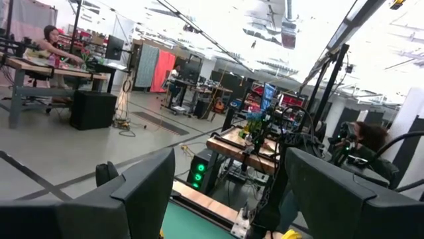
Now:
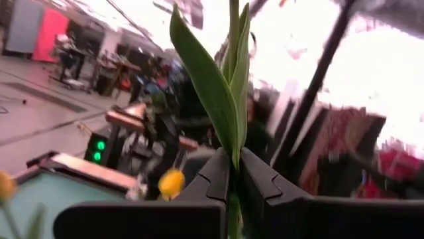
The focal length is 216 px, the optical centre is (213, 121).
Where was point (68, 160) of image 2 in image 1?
[181, 187]
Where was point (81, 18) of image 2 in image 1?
[184, 53]
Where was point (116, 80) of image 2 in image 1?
[212, 104]
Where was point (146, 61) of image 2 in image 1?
[238, 84]
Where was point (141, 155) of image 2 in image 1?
[236, 176]
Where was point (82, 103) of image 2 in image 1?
[184, 126]
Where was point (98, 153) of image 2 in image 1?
[198, 174]
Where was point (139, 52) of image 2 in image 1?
[230, 75]
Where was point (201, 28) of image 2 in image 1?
[292, 47]
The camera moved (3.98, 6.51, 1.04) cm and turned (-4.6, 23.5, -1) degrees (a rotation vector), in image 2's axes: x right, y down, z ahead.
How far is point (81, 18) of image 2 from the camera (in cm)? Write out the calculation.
Same point in image 1: (184, 53)
Lens distortion: small
Corrected for the turn = (184, 53) rotated by (4.6, -23.5, 1) degrees = (81, 19)
Shift in y = 19 - 18 = 1 px, too small to triangulate
Depth: about 475.0 cm
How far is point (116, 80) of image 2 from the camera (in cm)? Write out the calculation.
Same point in image 1: (212, 104)
Lens distortion: small
Corrected for the turn = (212, 104) rotated by (4.6, -23.5, 1) degrees = (118, 83)
Shift in y = 83 - 80 = 3 px, too small to triangulate
Depth: about 518.9 cm
